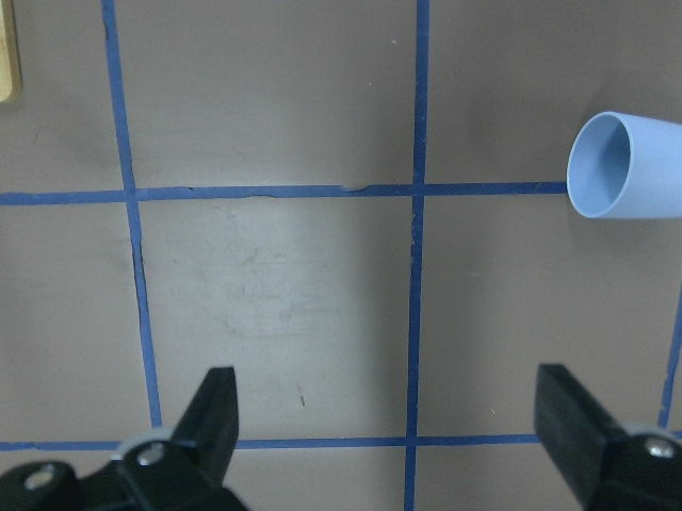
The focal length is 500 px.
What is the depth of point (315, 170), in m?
0.41
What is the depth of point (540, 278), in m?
0.43
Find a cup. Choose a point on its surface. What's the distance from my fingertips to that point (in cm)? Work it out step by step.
Where the fingertips would meet: at (385, 374), depth ≈ 15.9 cm
Cup: at (647, 162), depth ≈ 33.4 cm
Forward = object depth − fingertip depth = 33.4 − 15.9 = 17.5 cm
Right of the fingertips ≈ 18.9 cm
Down from the fingertips ≈ -10.0 cm
Total distance = √(forward² + right² + down²) = √(17.5² + 18.9² + (-10.0)²) = 27.6 cm
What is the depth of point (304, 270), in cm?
42.7
